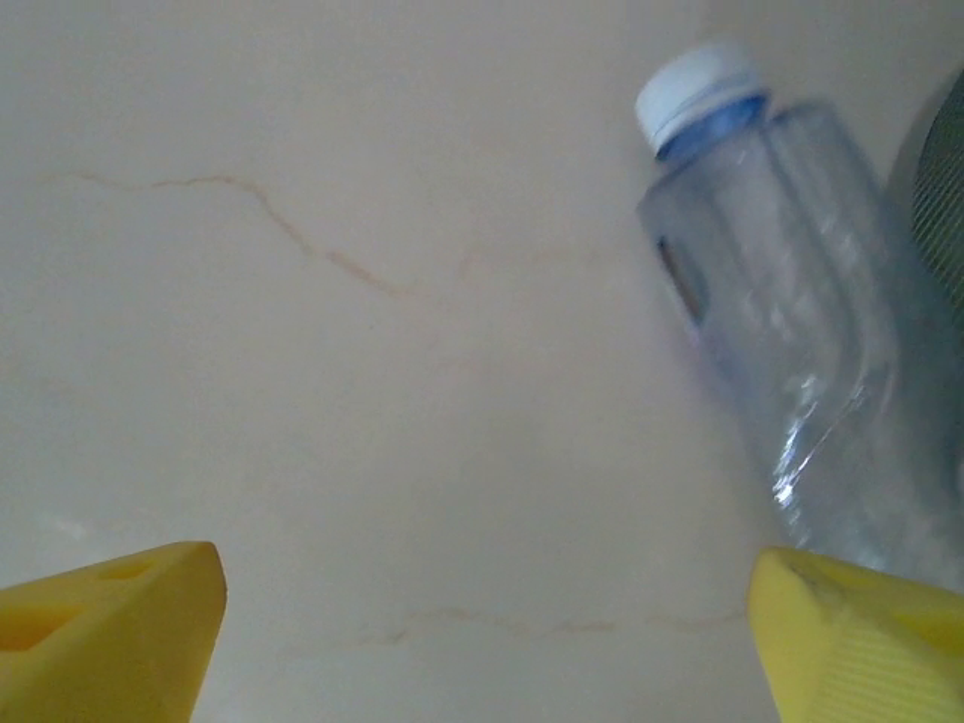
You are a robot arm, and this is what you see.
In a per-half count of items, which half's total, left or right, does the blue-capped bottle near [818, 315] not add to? left
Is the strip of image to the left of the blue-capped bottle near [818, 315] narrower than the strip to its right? no
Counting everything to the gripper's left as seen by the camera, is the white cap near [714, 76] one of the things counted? no
